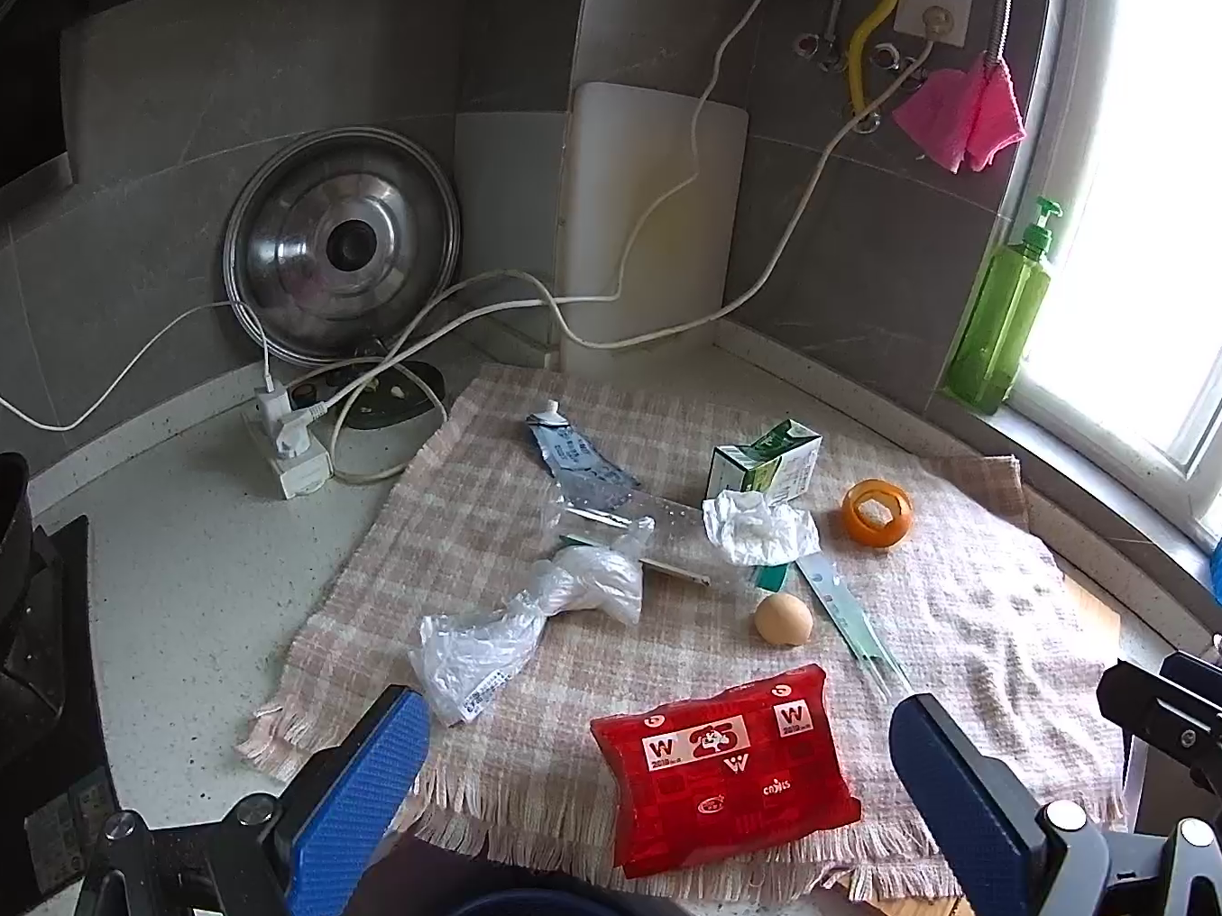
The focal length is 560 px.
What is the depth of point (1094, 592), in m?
0.499
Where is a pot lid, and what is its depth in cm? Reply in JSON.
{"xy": [341, 242], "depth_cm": 48.6}
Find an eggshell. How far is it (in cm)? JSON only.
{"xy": [782, 618], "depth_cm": 37.8}
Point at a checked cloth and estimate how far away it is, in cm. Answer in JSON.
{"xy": [968, 617], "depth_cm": 41.2}
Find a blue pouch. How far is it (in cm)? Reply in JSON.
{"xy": [575, 454], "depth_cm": 51.6}
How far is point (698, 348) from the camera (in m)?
0.758
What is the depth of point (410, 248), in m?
0.558
